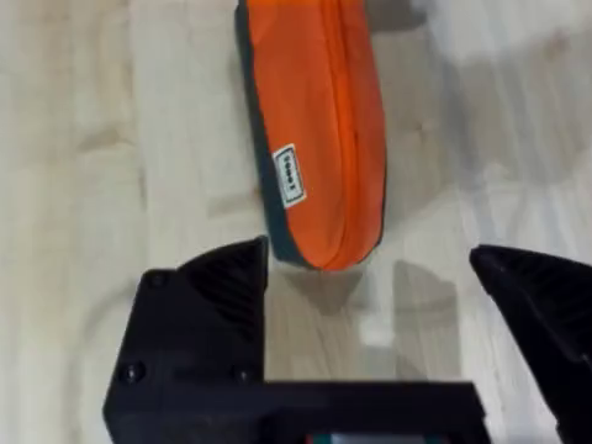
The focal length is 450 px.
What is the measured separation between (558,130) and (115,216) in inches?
13.31

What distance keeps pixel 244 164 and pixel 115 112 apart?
107 millimetres

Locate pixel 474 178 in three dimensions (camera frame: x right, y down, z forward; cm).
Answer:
(13.2, -3.2, 34.2)

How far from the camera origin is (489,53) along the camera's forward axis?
14.41 inches

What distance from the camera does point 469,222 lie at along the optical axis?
334 mm

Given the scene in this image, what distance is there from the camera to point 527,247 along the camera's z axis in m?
0.332

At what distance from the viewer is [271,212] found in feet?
1.051

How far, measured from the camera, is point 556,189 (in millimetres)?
343

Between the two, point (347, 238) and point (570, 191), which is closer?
point (347, 238)

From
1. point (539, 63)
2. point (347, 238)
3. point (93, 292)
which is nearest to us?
point (347, 238)

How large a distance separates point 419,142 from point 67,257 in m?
0.272

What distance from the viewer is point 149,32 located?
35.1 centimetres

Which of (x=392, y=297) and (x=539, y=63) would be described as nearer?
(x=392, y=297)

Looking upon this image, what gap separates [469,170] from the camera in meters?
0.343

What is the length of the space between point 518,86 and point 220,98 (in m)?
0.232

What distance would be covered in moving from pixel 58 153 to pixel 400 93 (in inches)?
10.36

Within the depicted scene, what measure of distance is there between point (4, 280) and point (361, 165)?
0.260m

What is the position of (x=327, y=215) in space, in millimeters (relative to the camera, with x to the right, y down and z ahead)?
(18, -4, 263)

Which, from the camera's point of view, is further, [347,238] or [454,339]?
[454,339]

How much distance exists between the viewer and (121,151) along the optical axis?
32.9cm

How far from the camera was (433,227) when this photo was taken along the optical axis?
33.2cm

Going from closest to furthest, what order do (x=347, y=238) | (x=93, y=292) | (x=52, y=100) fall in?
(x=347, y=238) < (x=93, y=292) < (x=52, y=100)

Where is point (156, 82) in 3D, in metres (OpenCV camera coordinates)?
(-0.108, -0.108, 0.342)
